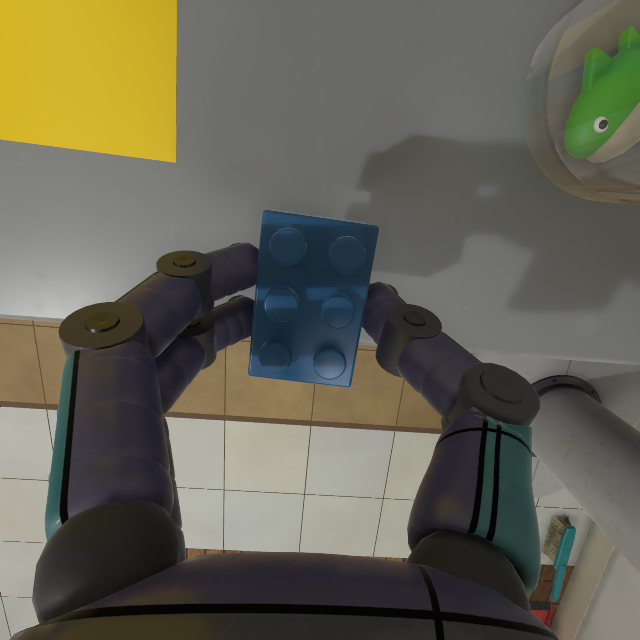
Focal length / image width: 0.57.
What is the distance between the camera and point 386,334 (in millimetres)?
81

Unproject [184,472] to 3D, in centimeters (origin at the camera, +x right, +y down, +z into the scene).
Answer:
(-39.3, 44.2, 108.1)

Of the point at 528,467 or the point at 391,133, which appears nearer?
the point at 528,467

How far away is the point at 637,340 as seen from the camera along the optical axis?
0.505 feet

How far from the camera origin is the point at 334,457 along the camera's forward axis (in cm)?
107.7

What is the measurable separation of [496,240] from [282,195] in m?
0.081

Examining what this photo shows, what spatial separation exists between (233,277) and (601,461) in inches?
26.60

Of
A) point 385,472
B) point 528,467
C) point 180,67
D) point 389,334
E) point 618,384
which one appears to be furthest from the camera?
point 385,472

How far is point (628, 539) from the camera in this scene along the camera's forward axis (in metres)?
0.483

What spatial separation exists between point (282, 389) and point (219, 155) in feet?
2.994

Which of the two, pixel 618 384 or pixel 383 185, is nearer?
pixel 383 185

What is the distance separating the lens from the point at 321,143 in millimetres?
128

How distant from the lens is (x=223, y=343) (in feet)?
0.289

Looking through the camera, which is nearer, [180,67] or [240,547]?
[180,67]

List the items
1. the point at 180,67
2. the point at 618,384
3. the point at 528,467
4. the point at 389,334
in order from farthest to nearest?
the point at 618,384 > the point at 180,67 > the point at 389,334 > the point at 528,467

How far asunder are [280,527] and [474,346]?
3.926 ft

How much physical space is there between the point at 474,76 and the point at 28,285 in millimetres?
176

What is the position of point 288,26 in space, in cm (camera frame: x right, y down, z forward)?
(-1.0, -9.3, 11.8)

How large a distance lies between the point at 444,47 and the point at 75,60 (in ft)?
0.388

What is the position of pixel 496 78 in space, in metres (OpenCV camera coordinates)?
(0.058, -0.080, 0.123)

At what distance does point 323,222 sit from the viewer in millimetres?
81

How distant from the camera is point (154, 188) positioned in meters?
0.132

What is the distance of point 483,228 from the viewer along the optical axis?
138mm
